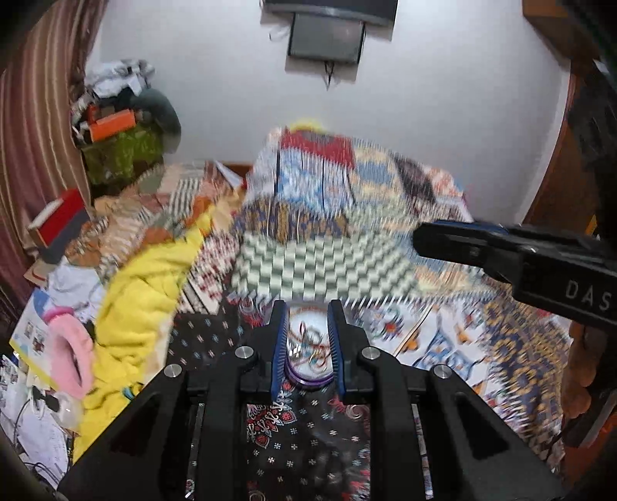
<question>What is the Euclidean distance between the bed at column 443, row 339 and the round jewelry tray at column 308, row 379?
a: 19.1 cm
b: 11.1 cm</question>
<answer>a</answer>
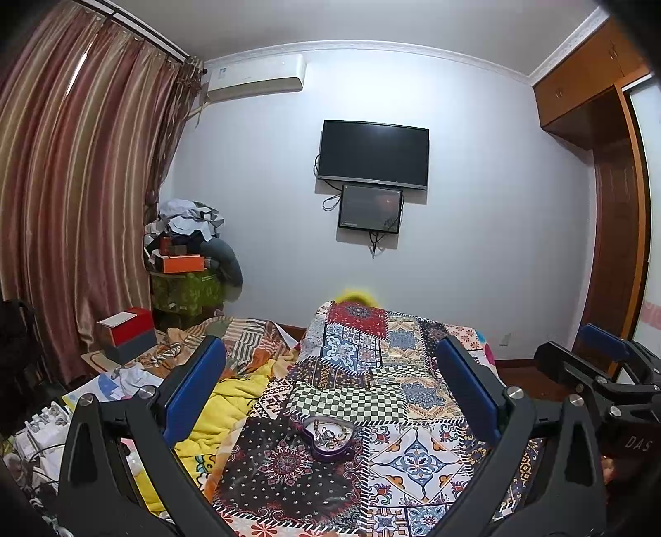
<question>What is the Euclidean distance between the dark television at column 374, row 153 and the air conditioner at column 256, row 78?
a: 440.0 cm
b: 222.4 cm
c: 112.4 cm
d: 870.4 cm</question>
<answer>c</answer>
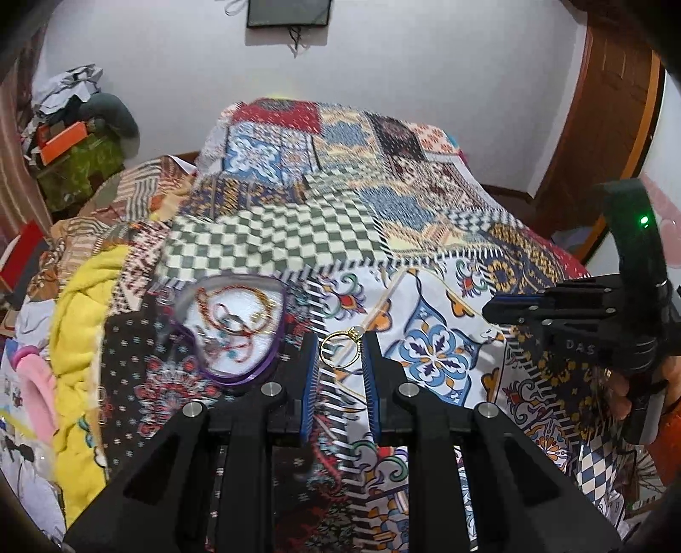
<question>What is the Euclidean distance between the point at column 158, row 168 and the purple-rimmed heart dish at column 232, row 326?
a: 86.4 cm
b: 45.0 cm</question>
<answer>a</answer>
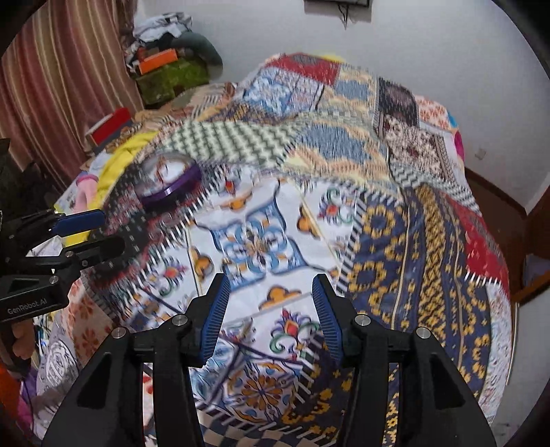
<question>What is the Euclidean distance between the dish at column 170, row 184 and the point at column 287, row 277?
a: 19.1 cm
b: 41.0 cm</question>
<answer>a</answer>
